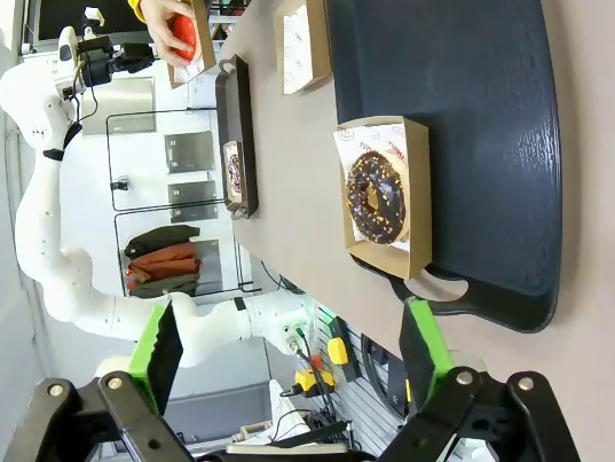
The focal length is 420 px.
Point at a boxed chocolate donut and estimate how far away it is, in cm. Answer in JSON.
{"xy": [383, 149], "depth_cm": 38.9}
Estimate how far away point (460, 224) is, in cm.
33.0
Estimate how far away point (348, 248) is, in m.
0.478
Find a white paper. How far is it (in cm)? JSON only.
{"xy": [354, 141], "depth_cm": 43.1}
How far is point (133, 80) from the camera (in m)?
4.270
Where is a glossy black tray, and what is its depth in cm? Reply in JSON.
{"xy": [435, 21], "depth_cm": 32.4}
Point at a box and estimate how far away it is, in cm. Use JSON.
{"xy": [291, 40], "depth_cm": 62.3}
